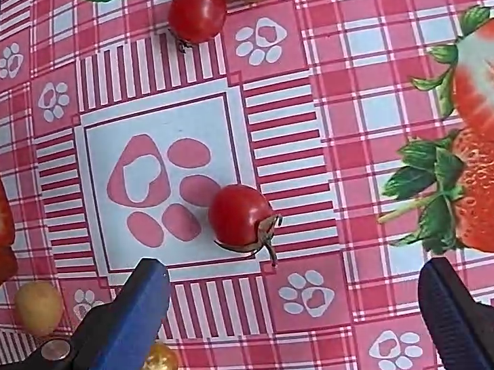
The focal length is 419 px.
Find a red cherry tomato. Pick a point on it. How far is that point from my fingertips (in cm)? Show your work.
Where the fingertips would meet: pixel (295, 272), depth ~ 12.9 cm
Red cherry tomato: pixel (239, 215), depth ~ 13.4 cm
Forward = object depth - fingertip depth = 13.4 - 12.9 = 0.5 cm
Right of the fingertips ~ -1.8 cm
Down from the fingertips ~ -1.8 cm
Distance = sqrt(forward**2 + right**2 + down**2) = sqrt(0.5**2 + (-1.8)**2 + (-1.8)**2) = 2.6 cm
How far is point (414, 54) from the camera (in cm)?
14.4
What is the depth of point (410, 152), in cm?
14.4
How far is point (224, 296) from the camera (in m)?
0.153
